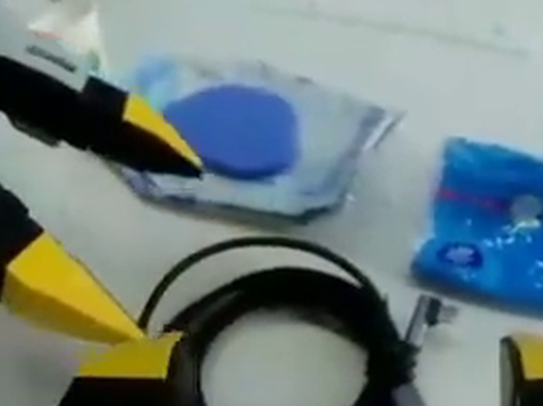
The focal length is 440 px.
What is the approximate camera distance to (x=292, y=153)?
0.849 ft

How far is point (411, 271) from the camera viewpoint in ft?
0.662

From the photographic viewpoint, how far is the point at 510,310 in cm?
17.5

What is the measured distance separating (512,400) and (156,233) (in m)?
0.205

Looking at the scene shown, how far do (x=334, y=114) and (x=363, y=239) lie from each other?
96 mm

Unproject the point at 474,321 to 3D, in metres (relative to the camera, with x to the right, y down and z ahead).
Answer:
(0.087, 0.054, 0.176)

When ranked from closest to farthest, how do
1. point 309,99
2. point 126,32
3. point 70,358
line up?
point 70,358 → point 309,99 → point 126,32

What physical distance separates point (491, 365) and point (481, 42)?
11.63 inches

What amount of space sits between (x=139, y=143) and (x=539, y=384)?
15.1cm

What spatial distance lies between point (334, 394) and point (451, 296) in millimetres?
70

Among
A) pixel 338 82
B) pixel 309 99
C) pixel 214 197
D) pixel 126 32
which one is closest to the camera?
pixel 214 197

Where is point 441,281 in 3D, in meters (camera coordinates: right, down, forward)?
(0.077, 0.038, 0.193)

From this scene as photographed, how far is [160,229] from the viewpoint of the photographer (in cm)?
24.9

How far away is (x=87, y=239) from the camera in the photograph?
9.91 inches

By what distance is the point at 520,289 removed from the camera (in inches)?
6.82

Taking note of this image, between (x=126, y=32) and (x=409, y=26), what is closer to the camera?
(x=409, y=26)

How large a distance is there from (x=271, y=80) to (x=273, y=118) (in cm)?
4.6

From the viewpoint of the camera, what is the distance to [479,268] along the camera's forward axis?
18.5cm

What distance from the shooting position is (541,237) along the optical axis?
0.590ft

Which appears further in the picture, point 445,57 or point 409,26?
point 409,26

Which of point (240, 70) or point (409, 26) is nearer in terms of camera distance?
point (240, 70)

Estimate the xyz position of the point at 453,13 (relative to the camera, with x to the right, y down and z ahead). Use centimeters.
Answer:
(18.1, -19.0, 39.2)

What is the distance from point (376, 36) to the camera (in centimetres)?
37.3
